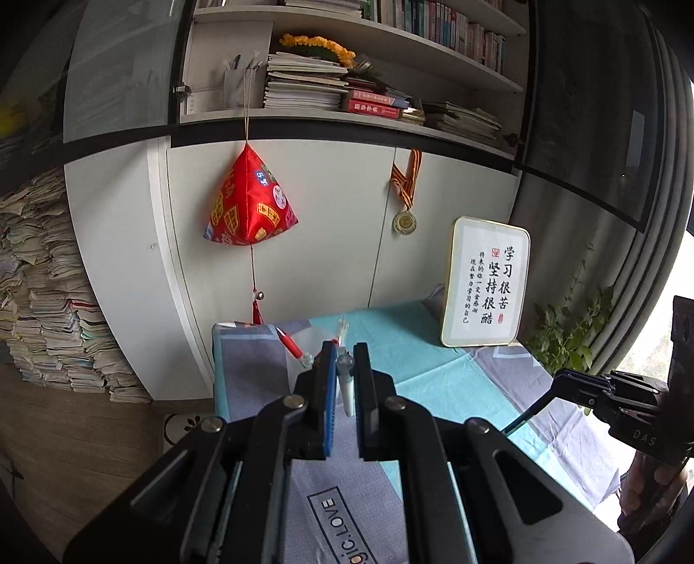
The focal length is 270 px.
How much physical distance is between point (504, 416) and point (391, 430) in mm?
398

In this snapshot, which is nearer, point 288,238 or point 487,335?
point 487,335

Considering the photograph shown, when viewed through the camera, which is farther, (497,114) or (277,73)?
(497,114)

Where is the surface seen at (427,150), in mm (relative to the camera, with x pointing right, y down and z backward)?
(208, -352, -620)

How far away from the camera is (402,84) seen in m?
0.73

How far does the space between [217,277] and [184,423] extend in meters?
0.57

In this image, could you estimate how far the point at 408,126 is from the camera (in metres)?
0.57

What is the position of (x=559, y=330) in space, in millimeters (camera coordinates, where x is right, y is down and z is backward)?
(588, 132, -561)

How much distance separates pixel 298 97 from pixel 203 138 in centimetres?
23.0

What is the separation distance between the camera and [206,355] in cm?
71.7

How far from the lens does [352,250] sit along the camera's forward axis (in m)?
0.70

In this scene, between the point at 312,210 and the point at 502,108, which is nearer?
the point at 312,210

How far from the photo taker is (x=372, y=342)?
18.25 inches

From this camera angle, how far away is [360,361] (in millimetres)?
106

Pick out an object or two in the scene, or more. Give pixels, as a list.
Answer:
- white pen (347, 393)

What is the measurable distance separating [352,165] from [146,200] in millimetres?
453

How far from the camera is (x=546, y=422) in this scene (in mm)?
318

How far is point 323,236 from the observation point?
25.44 inches
